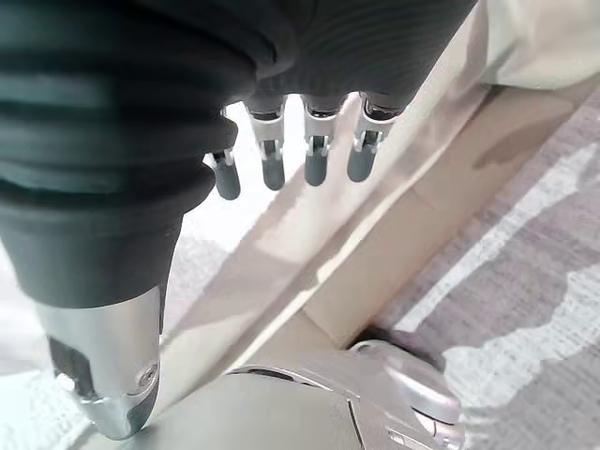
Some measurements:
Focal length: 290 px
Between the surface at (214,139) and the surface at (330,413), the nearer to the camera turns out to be the surface at (214,139).
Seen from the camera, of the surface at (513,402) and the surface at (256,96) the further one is the surface at (513,402).
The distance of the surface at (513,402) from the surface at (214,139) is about 58.1 centimetres.
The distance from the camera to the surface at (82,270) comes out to 5.7 centimetres.
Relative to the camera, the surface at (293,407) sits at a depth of 12.4 centimetres.
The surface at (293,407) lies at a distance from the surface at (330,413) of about 1.7 centimetres.
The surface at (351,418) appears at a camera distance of 13.0 centimetres.
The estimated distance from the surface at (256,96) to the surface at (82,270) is 7.1 centimetres.
